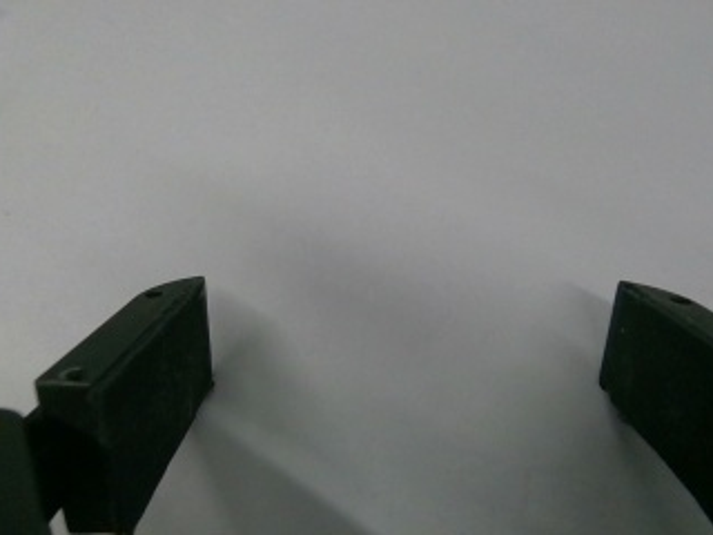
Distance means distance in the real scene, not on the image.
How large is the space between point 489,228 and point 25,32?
0.157 m

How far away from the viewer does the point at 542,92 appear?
0.141 metres

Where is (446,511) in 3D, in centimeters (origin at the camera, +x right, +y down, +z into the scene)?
(1.7, 4.6, 9.2)

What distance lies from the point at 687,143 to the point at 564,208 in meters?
0.044

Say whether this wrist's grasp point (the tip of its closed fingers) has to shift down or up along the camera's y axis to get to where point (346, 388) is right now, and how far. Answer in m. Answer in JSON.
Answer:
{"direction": "down", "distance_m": 0.019}

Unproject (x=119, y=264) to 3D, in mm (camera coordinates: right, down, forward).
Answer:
(-56, -1, 114)

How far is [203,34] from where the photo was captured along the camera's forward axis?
0.153 m

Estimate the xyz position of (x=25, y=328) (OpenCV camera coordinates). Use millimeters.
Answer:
(-73, 13, 106)

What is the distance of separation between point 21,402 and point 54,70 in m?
0.102

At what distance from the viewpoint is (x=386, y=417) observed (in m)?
0.099

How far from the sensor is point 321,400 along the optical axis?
101 mm

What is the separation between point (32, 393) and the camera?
0.325 feet

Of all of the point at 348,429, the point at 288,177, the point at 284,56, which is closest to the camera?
the point at 348,429

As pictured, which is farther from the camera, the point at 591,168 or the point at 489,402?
the point at 591,168

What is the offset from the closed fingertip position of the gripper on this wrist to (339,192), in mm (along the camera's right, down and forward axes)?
(-13, -25, 11)

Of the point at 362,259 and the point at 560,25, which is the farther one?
the point at 560,25

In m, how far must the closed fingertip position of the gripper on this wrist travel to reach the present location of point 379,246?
0.013

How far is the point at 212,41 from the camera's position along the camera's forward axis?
15.1 centimetres

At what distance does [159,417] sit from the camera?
0.070m

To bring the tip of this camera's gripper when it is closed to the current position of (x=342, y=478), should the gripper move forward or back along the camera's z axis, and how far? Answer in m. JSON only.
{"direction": "back", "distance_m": 0.018}

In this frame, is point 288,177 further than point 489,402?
Yes

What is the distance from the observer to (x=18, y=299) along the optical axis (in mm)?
109

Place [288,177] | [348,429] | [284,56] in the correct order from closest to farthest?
[348,429], [288,177], [284,56]

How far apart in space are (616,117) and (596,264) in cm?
5.0

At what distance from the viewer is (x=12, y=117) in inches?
5.36

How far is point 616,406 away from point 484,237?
0.153 feet

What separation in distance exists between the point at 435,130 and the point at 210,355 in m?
0.083
